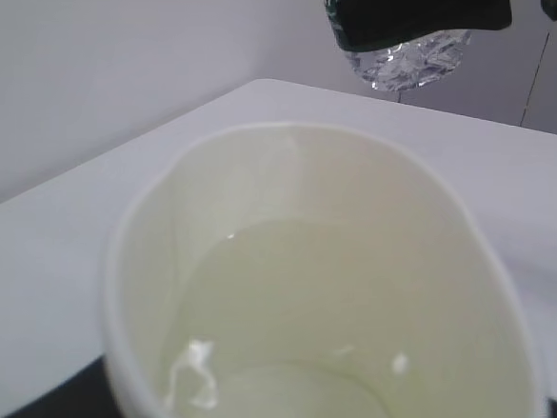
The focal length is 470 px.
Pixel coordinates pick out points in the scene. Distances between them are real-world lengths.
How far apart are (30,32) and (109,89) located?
10.3cm

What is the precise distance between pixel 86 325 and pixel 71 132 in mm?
230

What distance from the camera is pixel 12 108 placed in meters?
0.41

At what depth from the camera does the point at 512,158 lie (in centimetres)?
53.3

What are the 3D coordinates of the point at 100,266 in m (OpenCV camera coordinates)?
(-0.141, 0.045, 0.375)

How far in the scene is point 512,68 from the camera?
1.29 m

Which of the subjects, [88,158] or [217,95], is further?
[217,95]

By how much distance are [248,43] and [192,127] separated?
0.18 meters

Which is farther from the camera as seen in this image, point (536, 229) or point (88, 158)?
point (88, 158)

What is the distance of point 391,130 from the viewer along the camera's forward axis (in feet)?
1.94

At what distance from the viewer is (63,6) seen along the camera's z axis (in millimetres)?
421

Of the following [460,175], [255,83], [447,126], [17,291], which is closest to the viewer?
[17,291]

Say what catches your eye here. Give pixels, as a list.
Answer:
- cup (317, 288)

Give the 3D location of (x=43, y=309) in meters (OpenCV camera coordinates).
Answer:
(-0.166, 0.071, 0.336)

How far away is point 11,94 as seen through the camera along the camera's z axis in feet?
1.33

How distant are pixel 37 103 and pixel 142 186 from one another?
0.12 metres

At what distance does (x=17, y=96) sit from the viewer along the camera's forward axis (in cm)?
41.1

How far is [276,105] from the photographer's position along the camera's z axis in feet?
2.20
